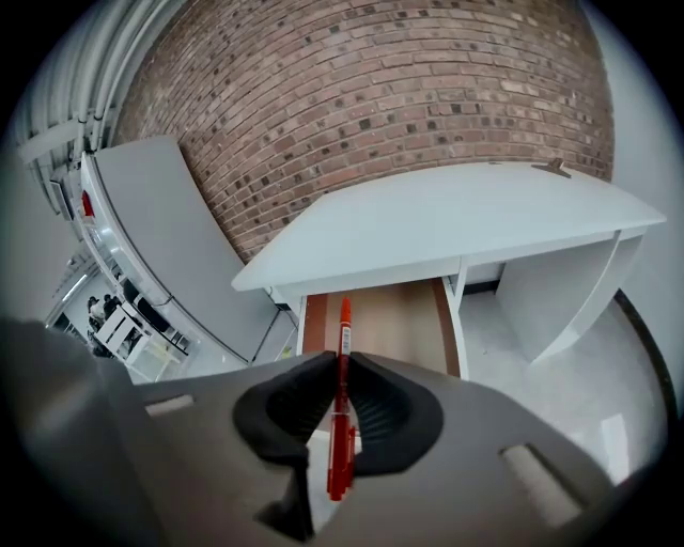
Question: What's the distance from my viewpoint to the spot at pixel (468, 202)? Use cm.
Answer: Around 23.9 cm

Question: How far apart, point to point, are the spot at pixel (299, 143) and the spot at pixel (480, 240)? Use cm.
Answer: Around 78.5 cm

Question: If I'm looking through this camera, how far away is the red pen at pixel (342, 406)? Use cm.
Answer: Around 9.7 cm

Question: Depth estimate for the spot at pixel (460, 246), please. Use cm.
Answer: Around 16.1 cm

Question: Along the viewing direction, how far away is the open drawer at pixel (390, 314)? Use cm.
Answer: Around 36.1 cm

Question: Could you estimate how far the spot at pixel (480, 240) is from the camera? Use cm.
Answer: Around 15.6 cm

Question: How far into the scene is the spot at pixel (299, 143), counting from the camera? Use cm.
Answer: Around 59.9 cm

